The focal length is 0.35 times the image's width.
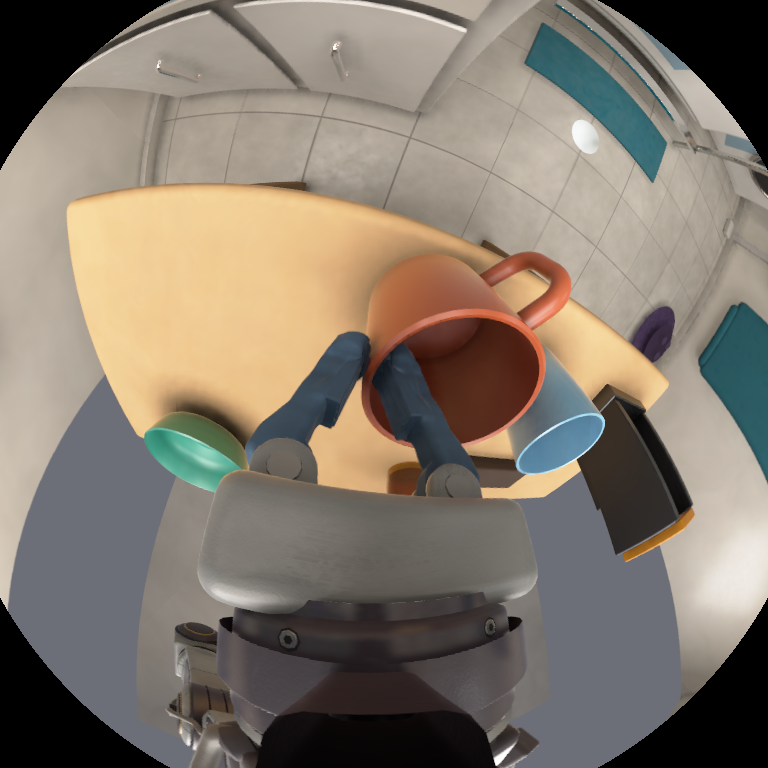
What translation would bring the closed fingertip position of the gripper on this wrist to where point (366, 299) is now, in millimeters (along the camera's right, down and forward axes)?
(-6, -44, 51)

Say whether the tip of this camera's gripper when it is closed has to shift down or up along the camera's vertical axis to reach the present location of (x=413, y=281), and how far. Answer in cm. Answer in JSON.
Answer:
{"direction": "up", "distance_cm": 3.5}

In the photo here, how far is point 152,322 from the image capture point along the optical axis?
16.8 cm

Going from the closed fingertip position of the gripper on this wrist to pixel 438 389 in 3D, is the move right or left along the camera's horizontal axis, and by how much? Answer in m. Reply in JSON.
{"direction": "right", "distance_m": 0.043}

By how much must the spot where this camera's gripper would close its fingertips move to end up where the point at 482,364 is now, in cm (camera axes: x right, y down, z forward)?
(7.2, 0.0, 4.6)

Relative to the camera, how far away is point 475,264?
156 mm

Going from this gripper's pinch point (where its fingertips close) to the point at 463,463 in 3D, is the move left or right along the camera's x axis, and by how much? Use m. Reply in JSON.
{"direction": "right", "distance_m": 0.033}

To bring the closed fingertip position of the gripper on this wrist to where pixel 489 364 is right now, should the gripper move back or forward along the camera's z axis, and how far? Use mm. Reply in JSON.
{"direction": "forward", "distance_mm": 40}

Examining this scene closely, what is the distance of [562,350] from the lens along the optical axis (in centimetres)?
20.4

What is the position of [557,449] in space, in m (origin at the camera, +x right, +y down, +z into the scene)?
(0.149, 0.056, 0.190)

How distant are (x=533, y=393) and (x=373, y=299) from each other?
0.335 ft

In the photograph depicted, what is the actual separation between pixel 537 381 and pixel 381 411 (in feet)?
0.263

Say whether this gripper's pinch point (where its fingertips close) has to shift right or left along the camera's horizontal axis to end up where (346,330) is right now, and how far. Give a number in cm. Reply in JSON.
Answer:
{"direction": "left", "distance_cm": 2.1}

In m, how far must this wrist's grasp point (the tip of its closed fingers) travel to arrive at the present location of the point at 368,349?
0.013

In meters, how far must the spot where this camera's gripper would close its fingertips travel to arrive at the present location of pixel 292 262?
0.089

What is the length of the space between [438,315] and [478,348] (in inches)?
3.95

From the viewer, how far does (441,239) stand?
146mm

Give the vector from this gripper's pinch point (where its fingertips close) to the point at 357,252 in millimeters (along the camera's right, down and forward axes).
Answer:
(-10, -68, 28)

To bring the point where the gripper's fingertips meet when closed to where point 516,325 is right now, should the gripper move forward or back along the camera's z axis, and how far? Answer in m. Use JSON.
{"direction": "back", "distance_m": 0.032}

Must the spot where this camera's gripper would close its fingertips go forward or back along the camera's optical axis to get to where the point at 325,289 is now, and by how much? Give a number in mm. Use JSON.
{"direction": "forward", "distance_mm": 45}
